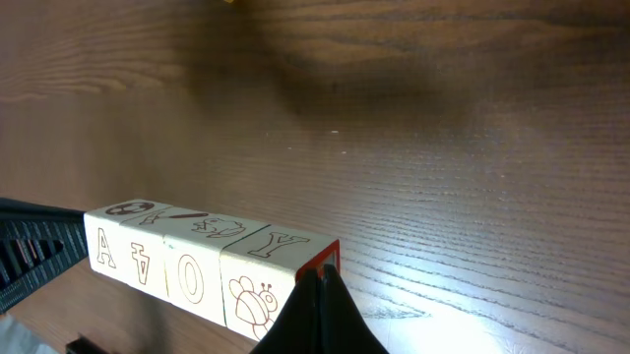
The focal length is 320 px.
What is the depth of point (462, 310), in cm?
20.7
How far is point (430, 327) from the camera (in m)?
0.219
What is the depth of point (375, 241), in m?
0.235
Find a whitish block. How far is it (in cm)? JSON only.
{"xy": [266, 261], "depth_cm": 9.8}
